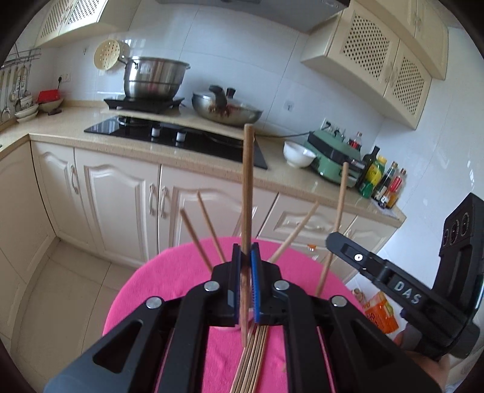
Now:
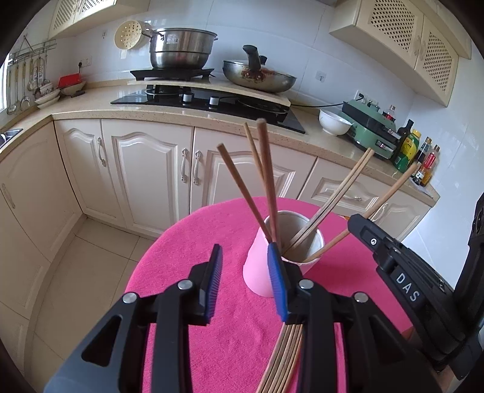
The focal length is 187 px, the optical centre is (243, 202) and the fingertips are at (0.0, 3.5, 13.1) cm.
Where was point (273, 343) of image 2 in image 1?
[234, 369]
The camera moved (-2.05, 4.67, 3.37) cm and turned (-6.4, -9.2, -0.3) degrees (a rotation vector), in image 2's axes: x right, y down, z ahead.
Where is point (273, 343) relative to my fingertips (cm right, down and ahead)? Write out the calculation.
Match in image 1: (234, 369)
Lens distortion: too large to triangulate
Depth: about 19.6 cm
Right of the camera: about 4.0 cm
Down from the camera: about 18.9 cm
Offset = (right, down, depth) - fingertips = (4.0, 18.9, 19.6) - (0.0, 3.5, 13.1) = (4.0, 15.4, 6.5) cm
Would closing now pinch that exact spot? no
